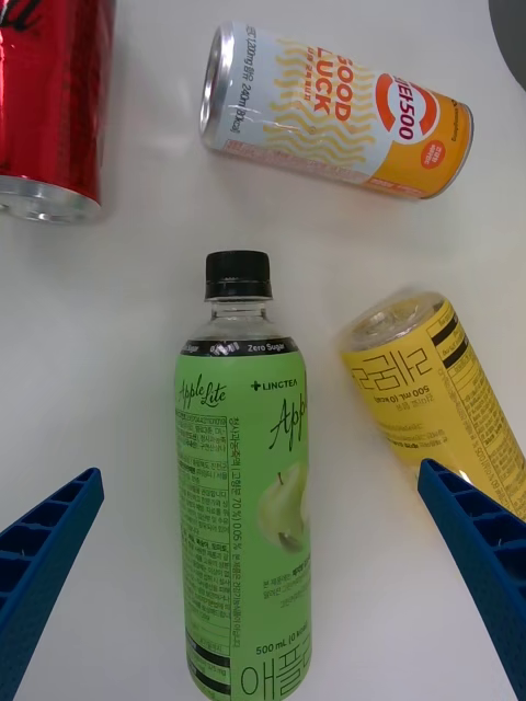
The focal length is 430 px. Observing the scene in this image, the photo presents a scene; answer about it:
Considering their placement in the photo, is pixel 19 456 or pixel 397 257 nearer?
pixel 19 456

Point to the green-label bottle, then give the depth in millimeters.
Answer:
[247,493], 181 millimeters

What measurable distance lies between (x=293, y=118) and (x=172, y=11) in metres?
0.096

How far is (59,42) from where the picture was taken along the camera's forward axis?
158 millimetres

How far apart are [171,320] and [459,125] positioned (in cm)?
17.8

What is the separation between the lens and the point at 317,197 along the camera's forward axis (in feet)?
0.821

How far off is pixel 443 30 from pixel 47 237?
272 millimetres

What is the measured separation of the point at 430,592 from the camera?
11.70 inches

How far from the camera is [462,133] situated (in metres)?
0.217

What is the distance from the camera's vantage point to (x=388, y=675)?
291 mm

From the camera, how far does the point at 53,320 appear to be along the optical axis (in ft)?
0.693

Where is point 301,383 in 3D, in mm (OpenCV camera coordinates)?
(18, 15, 194)

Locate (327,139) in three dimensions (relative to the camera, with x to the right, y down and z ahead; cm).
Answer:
(3.1, -10.0, 20.2)

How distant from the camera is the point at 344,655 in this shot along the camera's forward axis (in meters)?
0.279

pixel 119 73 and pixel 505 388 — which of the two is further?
pixel 505 388

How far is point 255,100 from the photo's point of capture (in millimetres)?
186

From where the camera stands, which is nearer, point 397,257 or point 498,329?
point 397,257

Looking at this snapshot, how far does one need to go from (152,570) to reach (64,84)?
0.768 ft
